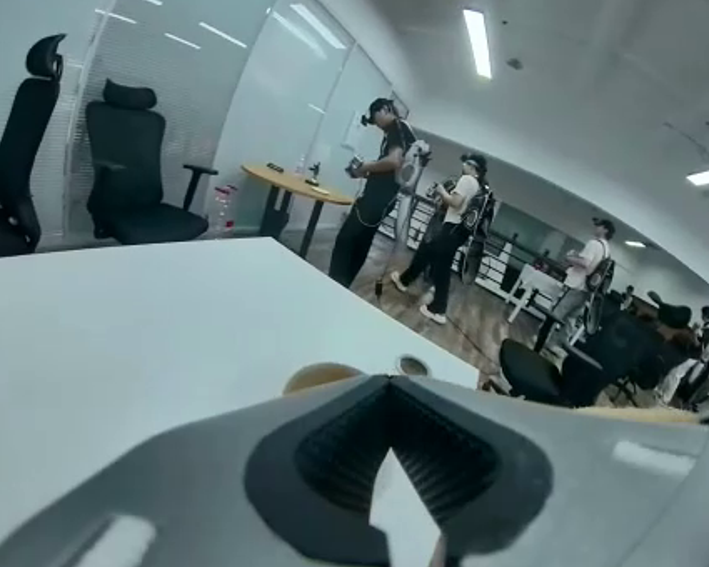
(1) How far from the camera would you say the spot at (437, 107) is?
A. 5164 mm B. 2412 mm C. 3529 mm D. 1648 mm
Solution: C.
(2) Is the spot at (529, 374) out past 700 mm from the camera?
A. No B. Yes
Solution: B.
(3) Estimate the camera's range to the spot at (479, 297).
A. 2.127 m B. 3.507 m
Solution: B.
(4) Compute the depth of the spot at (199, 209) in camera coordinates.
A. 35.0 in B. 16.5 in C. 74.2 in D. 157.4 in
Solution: C.
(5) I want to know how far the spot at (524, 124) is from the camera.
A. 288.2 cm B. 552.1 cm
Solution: A.
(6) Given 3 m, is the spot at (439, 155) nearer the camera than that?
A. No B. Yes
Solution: A.
